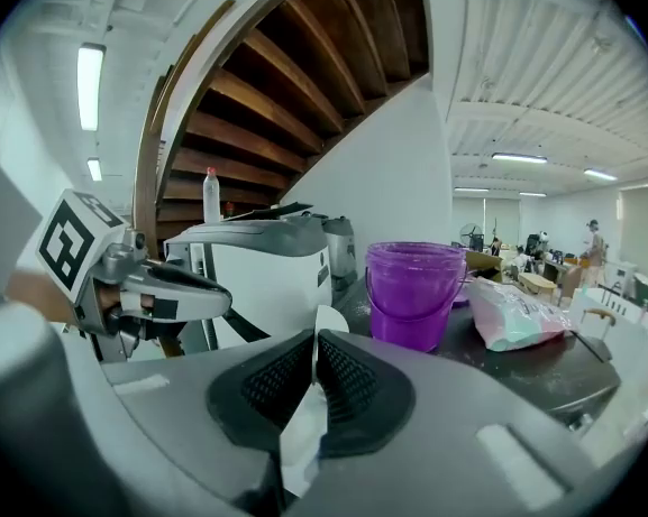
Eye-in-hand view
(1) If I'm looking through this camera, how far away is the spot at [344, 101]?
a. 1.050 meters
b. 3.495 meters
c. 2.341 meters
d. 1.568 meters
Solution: a
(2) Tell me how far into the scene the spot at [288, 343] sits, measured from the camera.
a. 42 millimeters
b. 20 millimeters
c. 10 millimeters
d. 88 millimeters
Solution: d
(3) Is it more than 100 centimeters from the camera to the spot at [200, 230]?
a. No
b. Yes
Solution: a
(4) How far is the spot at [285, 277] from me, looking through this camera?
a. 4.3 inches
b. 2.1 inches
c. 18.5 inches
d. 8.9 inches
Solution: c
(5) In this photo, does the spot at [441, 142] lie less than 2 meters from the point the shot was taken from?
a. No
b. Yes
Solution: b
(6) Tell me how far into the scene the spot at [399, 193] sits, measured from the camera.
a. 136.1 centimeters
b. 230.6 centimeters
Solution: a
